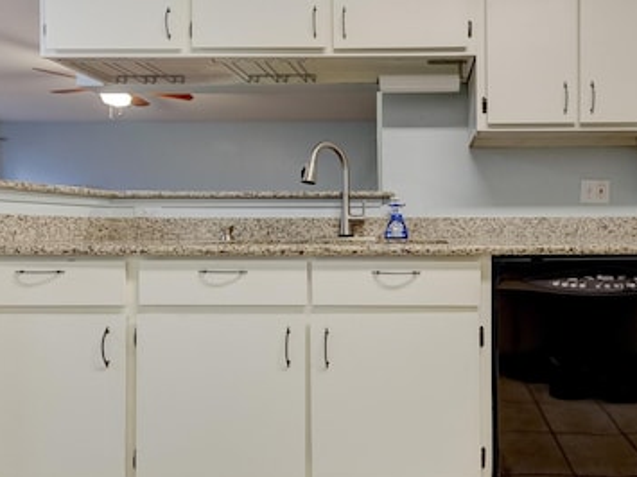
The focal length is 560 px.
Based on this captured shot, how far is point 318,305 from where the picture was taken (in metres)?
1.74

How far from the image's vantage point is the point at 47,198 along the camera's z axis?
2.24 m

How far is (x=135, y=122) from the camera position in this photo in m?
7.36

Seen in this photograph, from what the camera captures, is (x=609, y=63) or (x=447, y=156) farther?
(x=447, y=156)

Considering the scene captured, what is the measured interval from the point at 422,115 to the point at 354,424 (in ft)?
4.16

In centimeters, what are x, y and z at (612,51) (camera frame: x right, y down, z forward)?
(106, -68, 187)

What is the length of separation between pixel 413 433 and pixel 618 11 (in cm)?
163

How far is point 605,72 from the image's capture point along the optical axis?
187 centimetres

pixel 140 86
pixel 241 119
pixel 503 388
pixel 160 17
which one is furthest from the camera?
pixel 241 119

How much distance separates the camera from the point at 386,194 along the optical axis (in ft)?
7.45

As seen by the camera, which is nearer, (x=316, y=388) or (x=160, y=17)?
(x=316, y=388)

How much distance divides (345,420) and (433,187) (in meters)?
1.04

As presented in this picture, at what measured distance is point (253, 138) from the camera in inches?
276

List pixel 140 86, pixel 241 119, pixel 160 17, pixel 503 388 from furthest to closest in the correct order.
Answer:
pixel 241 119 > pixel 140 86 > pixel 160 17 > pixel 503 388

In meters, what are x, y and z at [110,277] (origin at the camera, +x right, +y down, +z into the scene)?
(-0.61, 0.12, 1.85)

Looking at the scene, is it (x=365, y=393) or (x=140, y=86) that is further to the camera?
(x=140, y=86)

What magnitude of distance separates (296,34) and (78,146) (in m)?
6.30

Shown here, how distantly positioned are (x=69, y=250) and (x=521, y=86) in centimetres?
158

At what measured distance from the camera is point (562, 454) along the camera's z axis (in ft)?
5.28

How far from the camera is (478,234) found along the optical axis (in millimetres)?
2246

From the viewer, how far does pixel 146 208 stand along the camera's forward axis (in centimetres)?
250

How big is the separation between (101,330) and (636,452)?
167 centimetres

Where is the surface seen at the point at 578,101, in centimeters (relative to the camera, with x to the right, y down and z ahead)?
(94, -50, 190)
